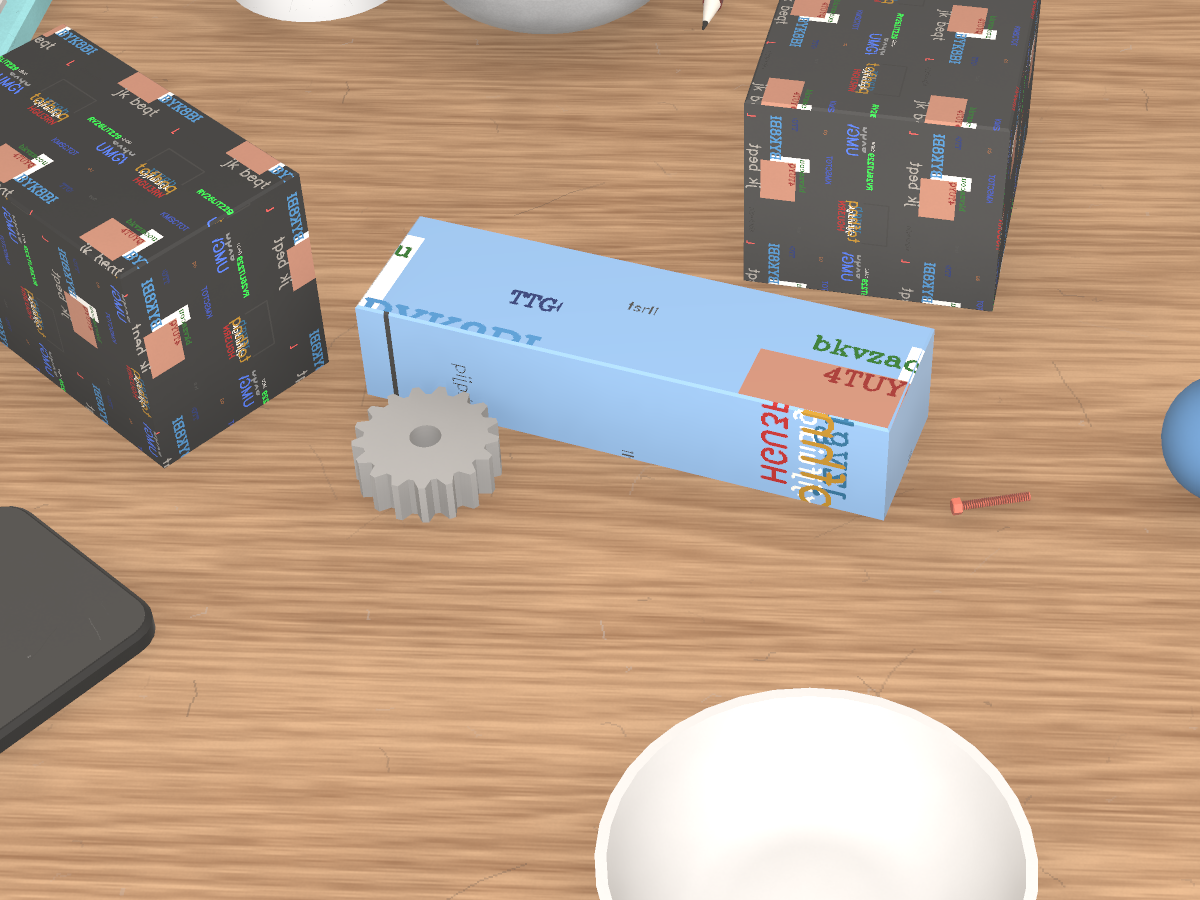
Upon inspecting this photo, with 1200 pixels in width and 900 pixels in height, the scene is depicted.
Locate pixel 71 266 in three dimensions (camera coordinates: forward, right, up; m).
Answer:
(0.718, -0.160, 0.056)

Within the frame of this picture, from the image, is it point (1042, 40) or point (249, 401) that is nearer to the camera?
point (249, 401)

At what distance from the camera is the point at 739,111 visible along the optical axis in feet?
2.88

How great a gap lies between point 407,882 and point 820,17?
1.068 ft

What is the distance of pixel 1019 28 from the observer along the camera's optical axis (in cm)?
77.7

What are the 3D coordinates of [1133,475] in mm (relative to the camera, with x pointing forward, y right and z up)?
(732, 165, -8)

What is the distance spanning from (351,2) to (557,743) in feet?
1.24

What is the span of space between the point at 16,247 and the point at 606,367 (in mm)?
190

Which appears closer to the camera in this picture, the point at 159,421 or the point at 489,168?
the point at 159,421

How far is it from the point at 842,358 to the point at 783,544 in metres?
0.06

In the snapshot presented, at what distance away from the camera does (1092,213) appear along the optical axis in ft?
2.71

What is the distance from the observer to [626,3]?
0.89m

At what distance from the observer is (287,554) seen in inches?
28.42

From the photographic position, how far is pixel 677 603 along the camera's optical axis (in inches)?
27.60

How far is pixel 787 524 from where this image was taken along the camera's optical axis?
72.3 cm

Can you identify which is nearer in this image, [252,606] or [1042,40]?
[252,606]

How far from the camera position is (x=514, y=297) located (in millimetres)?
745
